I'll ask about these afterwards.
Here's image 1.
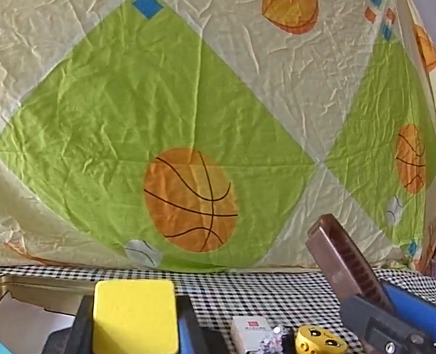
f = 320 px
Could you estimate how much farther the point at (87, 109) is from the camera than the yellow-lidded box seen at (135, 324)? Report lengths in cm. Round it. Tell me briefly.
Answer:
32 cm behind.
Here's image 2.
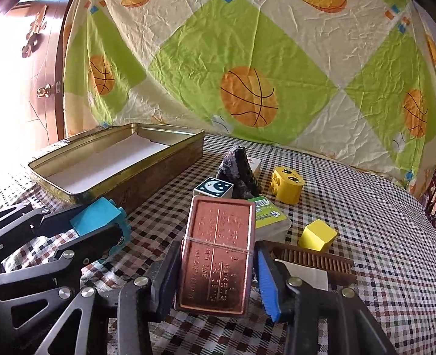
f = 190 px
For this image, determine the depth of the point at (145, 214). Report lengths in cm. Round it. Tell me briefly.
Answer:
The depth is 19 cm.
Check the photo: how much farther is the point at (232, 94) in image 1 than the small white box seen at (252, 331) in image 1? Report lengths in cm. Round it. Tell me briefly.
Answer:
The point at (232, 94) in image 1 is farther by 19 cm.
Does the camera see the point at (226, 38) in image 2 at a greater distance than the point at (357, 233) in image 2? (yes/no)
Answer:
yes
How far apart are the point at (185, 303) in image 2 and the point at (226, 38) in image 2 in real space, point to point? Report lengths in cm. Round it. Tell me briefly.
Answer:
Just about 53 cm.
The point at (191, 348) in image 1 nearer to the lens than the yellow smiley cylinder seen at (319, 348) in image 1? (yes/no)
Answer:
yes
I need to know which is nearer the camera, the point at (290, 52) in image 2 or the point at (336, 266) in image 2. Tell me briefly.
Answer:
The point at (336, 266) in image 2 is the nearer one.
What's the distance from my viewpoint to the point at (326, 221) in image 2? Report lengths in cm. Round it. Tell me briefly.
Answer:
The depth is 21 cm.
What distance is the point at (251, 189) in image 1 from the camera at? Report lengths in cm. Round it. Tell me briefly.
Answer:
Looks like 51 cm.
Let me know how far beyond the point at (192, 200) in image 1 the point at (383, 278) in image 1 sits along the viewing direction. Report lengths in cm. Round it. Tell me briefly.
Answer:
The point at (383, 278) in image 1 sits 10 cm further back.
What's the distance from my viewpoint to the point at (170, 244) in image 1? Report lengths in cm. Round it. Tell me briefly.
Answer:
It's about 47 cm away.
